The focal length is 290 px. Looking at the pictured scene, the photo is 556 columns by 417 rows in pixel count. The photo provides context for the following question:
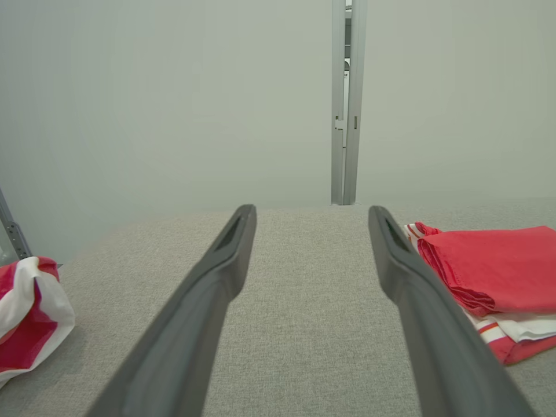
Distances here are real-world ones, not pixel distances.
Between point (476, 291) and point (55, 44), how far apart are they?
1005 mm

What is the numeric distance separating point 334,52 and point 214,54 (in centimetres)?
30.7

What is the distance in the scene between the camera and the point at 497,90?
0.711 meters

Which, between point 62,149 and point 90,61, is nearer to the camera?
point 90,61

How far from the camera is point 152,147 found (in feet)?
2.688

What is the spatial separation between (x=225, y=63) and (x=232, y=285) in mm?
759

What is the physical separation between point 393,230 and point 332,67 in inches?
28.83

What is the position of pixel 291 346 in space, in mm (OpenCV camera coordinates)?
(13, 129, 268)

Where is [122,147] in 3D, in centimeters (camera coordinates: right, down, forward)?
(-43.7, -17.2, 82.2)

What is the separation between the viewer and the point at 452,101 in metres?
0.732

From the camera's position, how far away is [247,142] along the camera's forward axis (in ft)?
2.642

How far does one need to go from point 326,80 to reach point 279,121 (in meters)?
0.166

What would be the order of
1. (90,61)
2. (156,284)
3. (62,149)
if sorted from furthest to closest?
(62,149)
(90,61)
(156,284)

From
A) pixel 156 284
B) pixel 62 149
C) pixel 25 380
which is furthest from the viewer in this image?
pixel 62 149

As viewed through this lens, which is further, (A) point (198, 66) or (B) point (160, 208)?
(B) point (160, 208)

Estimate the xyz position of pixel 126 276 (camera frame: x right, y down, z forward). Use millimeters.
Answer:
(-200, 90, 391)

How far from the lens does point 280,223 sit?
484 mm

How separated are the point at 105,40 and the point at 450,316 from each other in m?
0.911

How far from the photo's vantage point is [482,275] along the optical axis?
0.945 ft

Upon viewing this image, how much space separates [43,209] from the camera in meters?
0.911

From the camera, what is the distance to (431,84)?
2.352ft

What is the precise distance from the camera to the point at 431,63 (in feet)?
2.281

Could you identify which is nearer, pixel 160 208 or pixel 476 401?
pixel 476 401
